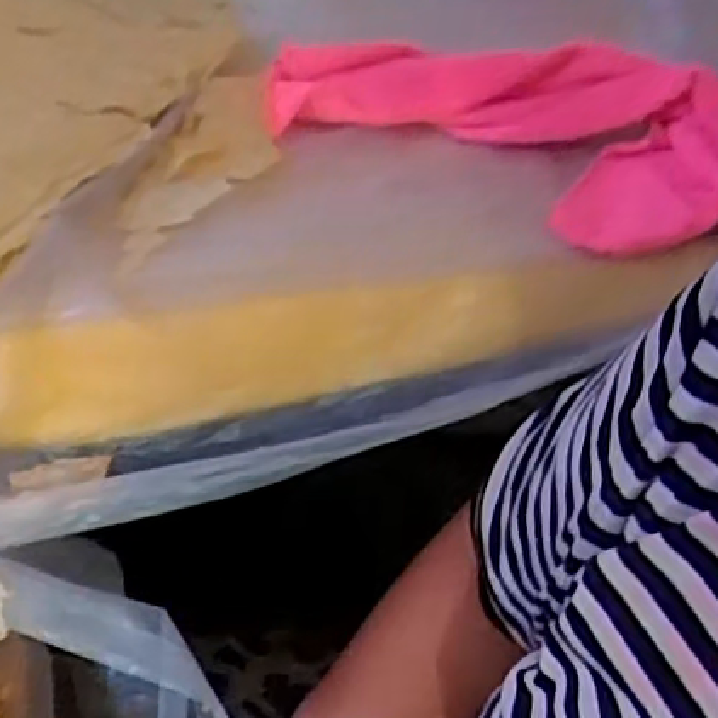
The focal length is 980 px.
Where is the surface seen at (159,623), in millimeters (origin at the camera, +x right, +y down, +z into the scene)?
(-113, 150, 549)

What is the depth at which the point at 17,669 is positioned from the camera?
51.7cm

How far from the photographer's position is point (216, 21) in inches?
28.01

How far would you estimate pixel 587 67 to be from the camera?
62.9 centimetres

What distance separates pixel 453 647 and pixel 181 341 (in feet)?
0.716

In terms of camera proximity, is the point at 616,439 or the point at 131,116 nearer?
the point at 616,439

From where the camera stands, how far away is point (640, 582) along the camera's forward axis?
0.299 metres

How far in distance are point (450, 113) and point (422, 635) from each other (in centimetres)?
33.4

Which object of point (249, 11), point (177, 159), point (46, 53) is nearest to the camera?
point (177, 159)

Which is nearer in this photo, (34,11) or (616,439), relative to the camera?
(616,439)

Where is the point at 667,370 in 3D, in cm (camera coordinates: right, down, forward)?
(10.5, 0.4, 33.5)

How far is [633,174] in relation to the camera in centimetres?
59.9

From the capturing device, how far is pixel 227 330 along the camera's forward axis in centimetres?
54.4

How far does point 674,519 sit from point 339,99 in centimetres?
41.1

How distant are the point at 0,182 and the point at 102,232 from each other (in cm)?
6.0

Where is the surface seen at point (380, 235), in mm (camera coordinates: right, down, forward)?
(12, -72, 582)

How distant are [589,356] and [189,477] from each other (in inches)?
9.13

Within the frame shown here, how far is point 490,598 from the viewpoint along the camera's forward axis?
0.449 metres

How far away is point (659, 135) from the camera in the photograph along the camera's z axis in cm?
60.6

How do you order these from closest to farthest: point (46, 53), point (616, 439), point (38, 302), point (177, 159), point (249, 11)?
point (616, 439)
point (38, 302)
point (177, 159)
point (46, 53)
point (249, 11)

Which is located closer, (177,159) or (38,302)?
(38,302)

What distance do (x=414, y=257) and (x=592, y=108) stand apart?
15.8cm

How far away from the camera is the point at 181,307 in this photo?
1.778 ft
